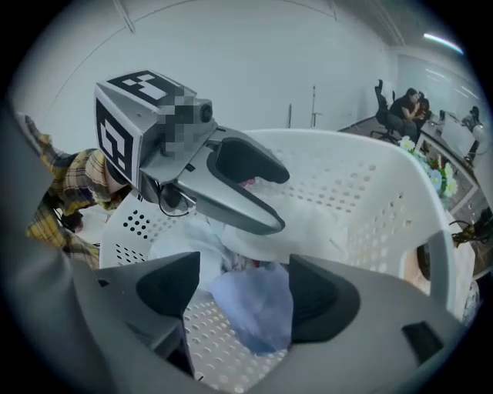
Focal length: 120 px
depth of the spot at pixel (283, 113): 46.0 inches
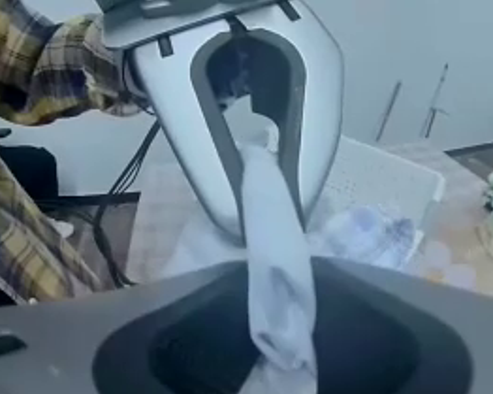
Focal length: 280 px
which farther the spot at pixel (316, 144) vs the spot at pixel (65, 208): the spot at pixel (65, 208)
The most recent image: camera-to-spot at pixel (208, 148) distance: 4.7 inches
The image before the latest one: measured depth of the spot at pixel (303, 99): 43.7 inches
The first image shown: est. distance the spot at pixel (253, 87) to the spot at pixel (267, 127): 17.9 inches
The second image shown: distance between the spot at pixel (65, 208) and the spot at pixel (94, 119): 25.0 inches
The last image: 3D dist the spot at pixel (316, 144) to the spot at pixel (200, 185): 2.0 inches
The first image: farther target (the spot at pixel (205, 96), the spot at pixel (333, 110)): the spot at pixel (333, 110)
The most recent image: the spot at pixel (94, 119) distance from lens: 56.5 inches
